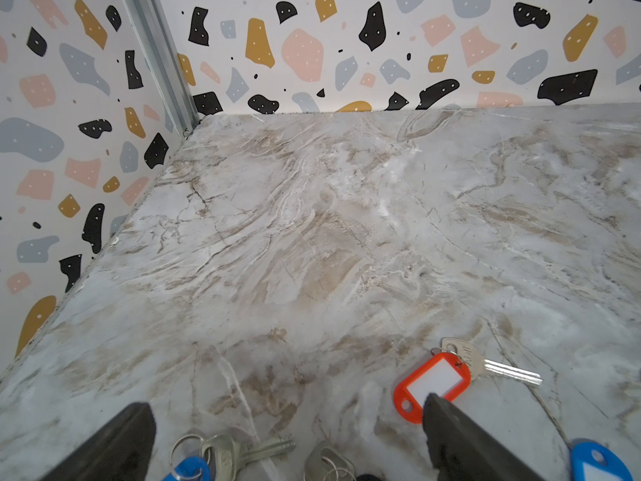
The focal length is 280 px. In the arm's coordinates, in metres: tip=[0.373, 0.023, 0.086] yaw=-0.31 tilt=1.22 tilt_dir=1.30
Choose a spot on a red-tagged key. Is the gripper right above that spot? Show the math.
Red-tagged key: at (442, 377)
Where the gripper would land: (304, 459)
Error right in the image ≈ 0.083 m
Error up in the image ≈ 0.035 m
Image right, in the arm's axes = (cos(yaw), sin(yaw)) = (cos(-0.31), sin(-0.31)) = (0.952, -0.305)
Image up, in the arm's axes = (-sin(yaw), cos(yaw)) = (0.305, 0.952)
Move = error right × image right + error up × image up = 0.083 × (0.952, -0.305) + 0.035 × (0.305, 0.952) = (0.090, 0.008) m
Target = tip + move = (0.373, 0.023) + (0.090, 0.008) = (0.463, 0.031) m
Length of the move = √(0.090² + 0.008²) = 0.090 m
Lined up (within 0.02 m)? 0.090 ≥ 0.02, so no
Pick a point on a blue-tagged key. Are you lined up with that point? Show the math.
Blue-tagged key: at (601, 475)
Where the gripper would land: (304, 459)
Error right in the image ≈ 0.140 m
Error up in the image ≈ -0.009 m
Image right, in the arm's axes = (cos(yaw), sin(yaw)) = (cos(-0.31), sin(-0.31)) = (0.952, -0.305)
Image up, in the arm's axes = (-sin(yaw), cos(yaw)) = (0.305, 0.952)
Move = error right × image right + error up × image up = 0.140 × (0.952, -0.305) + (-0.009) × (0.305, 0.952) = (0.131, -0.051) m
Target = tip + move = (0.373, 0.023) + (0.131, -0.051) = (0.504, -0.028) m
Length of the move = √(0.131² + (-0.051)²) = 0.141 m
Lined up (within 0.02 m)? 0.141 ≥ 0.02, so no
